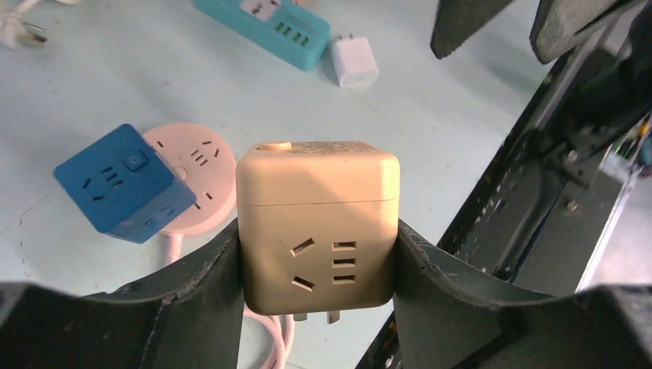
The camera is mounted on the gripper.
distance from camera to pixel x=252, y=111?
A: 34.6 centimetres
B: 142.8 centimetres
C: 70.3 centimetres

A

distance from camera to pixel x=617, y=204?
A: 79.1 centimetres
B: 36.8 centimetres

B

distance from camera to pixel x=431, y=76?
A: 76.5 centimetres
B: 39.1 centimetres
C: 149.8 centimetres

B

